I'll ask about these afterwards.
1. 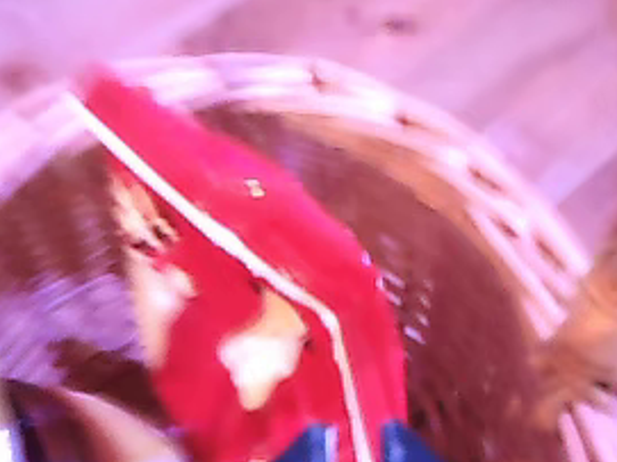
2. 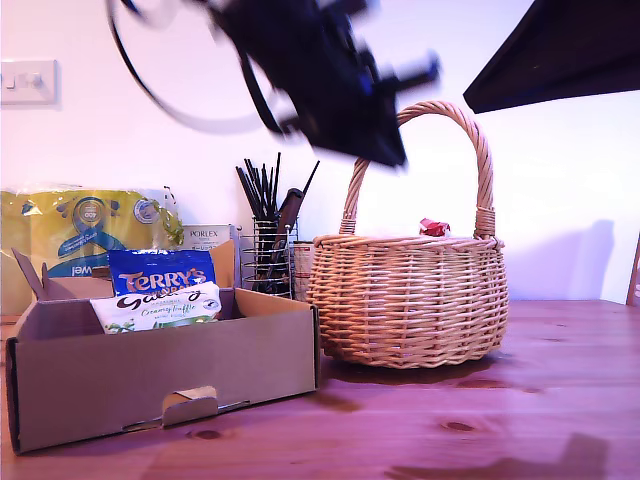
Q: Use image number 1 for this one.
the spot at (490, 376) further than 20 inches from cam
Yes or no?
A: No.
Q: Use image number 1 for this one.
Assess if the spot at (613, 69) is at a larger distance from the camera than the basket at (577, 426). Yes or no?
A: Yes.
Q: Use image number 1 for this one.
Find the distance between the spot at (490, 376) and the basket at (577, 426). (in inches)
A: About 2.1 inches.
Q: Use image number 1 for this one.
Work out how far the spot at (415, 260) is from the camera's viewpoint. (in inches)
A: About 11.4 inches.
